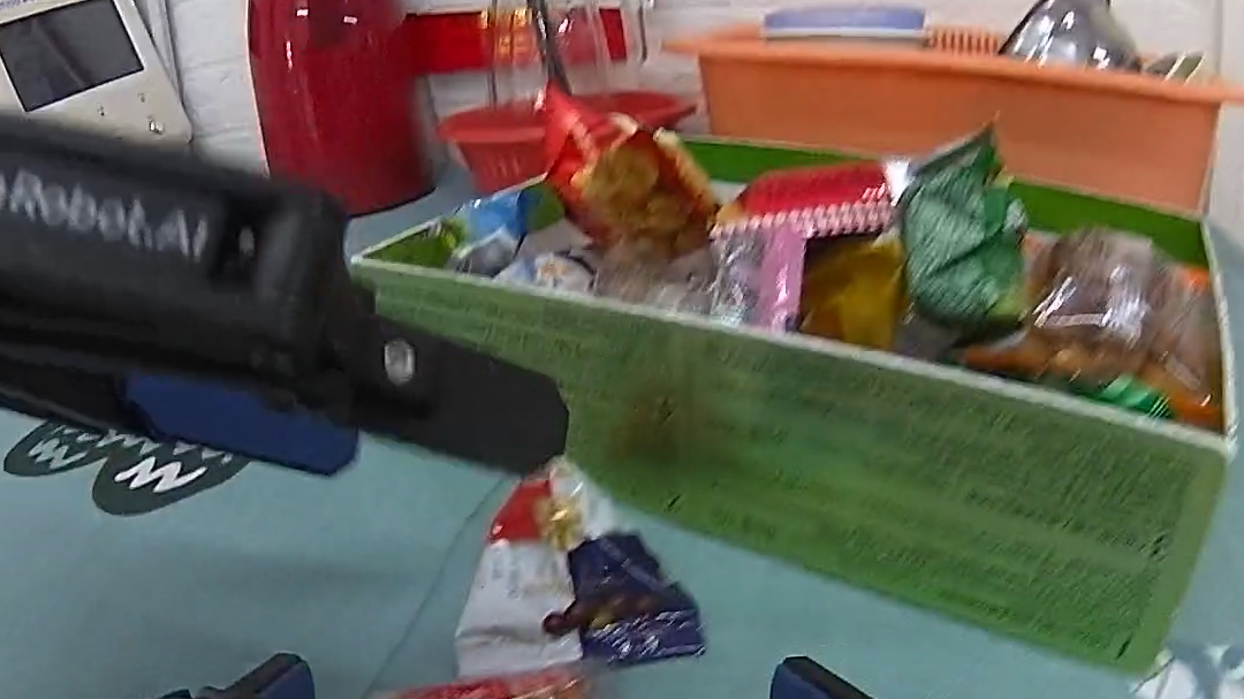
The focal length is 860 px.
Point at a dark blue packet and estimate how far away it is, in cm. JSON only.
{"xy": [632, 613], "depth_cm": 20.8}
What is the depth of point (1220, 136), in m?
0.481
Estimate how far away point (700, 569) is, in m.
0.239
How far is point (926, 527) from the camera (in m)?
0.198
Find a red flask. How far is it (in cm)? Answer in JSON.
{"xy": [331, 52], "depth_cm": 58.6}
